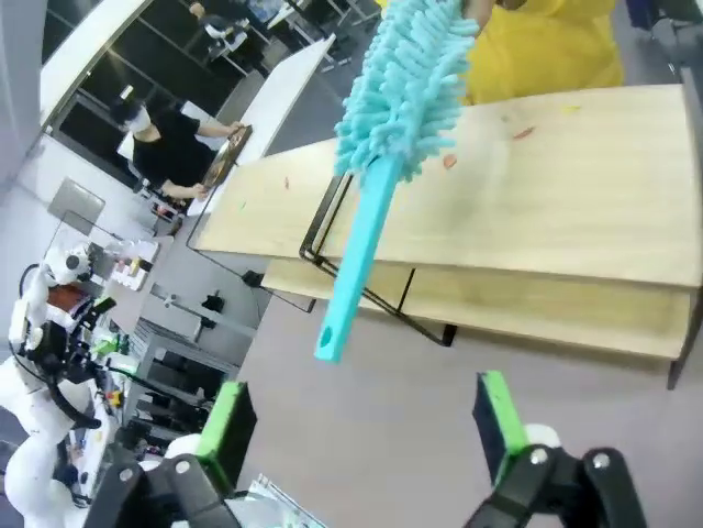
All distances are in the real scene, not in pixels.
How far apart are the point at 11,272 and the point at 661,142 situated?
20.280 feet

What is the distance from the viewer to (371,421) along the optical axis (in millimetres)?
725

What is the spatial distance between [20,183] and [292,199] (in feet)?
18.463

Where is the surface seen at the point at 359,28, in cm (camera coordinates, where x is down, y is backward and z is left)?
(-234.1, -334.9, -7.7)

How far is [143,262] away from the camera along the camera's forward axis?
7.115 ft

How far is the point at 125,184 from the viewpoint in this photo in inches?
194.88

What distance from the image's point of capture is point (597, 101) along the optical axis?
0.990 feet

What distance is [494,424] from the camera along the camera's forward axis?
105 mm

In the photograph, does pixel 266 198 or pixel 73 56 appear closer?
pixel 266 198

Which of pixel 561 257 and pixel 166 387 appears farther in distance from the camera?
pixel 166 387

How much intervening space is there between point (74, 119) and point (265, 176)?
538.3 cm

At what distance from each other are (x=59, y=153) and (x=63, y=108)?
0.625m

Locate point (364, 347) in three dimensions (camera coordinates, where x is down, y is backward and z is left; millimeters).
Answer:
(158, -822, -26)

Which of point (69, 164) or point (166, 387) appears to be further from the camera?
point (69, 164)

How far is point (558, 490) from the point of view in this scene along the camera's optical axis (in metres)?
0.081

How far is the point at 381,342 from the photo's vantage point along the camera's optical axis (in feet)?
2.622

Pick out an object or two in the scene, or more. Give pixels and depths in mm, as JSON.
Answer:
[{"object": "flat plastic handle", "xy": [357, 253], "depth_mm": 261}]

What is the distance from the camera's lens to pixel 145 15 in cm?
425.8
